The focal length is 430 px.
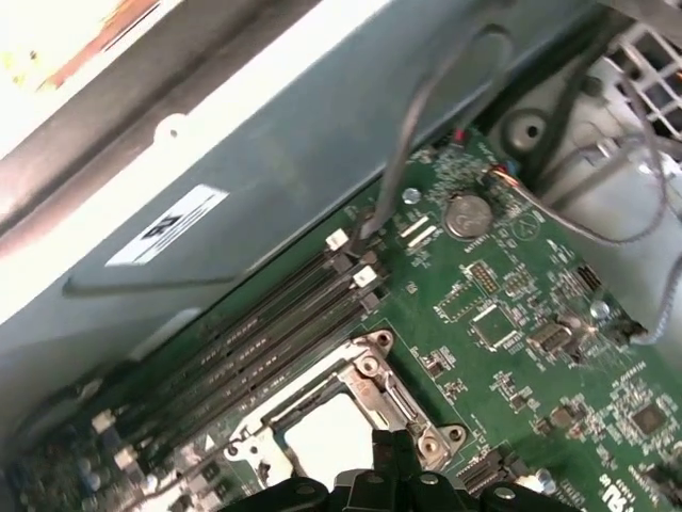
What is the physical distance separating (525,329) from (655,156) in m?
0.09

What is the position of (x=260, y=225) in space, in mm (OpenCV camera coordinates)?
(-29, -13, 154)

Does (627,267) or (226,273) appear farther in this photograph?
(627,267)

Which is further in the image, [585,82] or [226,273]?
[585,82]

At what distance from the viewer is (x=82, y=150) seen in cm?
6.0

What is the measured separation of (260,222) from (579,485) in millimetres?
186

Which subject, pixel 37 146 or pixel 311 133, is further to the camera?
pixel 311 133

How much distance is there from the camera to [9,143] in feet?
0.20

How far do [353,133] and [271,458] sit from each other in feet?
0.51

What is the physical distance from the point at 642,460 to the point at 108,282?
22.9 centimetres

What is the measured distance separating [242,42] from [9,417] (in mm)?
180

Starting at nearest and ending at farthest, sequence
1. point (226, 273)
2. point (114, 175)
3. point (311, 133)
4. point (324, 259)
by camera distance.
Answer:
point (114, 175)
point (311, 133)
point (226, 273)
point (324, 259)

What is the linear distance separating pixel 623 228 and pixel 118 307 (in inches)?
8.78

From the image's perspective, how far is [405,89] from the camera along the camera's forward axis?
125 millimetres

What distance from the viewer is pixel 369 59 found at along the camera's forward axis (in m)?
0.09

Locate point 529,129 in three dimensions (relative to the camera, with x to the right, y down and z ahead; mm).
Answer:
(94, -66, 212)

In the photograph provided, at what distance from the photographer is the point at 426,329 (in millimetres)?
202

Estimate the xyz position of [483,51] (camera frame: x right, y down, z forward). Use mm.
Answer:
(49, -72, 145)

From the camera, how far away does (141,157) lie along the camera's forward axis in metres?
0.06

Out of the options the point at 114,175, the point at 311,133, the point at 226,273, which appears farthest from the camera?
the point at 226,273

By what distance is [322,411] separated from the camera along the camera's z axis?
0.649 feet

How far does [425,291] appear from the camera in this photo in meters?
0.20

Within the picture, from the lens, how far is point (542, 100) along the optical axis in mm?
213
